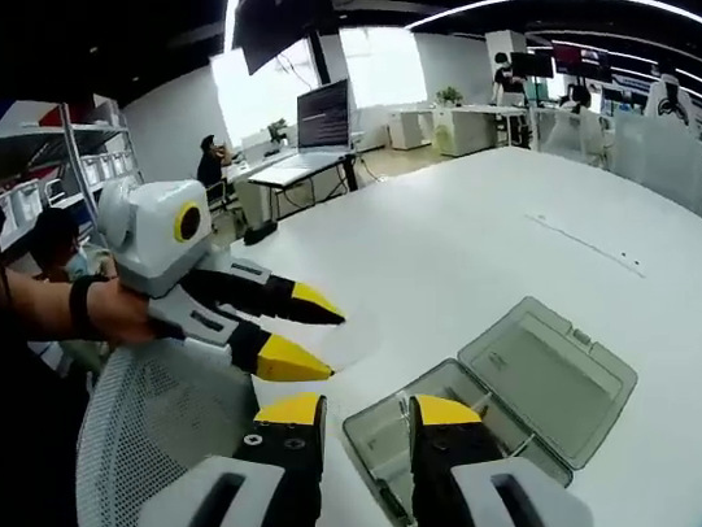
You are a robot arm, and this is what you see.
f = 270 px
1. What's the depth of the monitor at (x=323, y=114) in this frame? Round it.
86 centimetres
2. Find the depth of pixel (x=219, y=212). Round it.
443 centimetres
3. Depth of the box at (x=550, y=380) from the viewer? Round it.
18 centimetres
4. Checking: how far is the box at (x=550, y=380) from pixel (x=177, y=95)? Round it.
525 centimetres
5. So how far away from us is pixel (x=449, y=61) in this picture? Round it.
437 centimetres
6. Depth check: is pixel (x=548, y=260) in front of pixel (x=181, y=146) from the camera's point of view? (Y/N)
Y
7. depth from camera for pixel (x=177, y=95)
Round it.
325 centimetres
8. Where along the depth axis is pixel (x=330, y=162), counting from the camera? Round it.
78 centimetres
